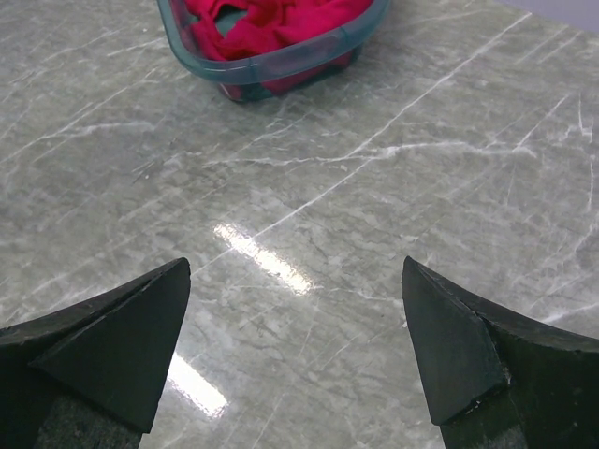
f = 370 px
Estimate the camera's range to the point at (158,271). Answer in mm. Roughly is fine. 126 mm.
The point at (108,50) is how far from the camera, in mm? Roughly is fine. 527 mm.
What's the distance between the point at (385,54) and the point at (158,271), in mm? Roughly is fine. 434 mm.
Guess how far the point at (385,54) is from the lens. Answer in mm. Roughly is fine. 463 mm.
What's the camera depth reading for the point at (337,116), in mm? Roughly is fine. 434 mm.
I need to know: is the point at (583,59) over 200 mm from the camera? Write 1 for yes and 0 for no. 1
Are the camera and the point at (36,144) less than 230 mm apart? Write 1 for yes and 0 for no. 0
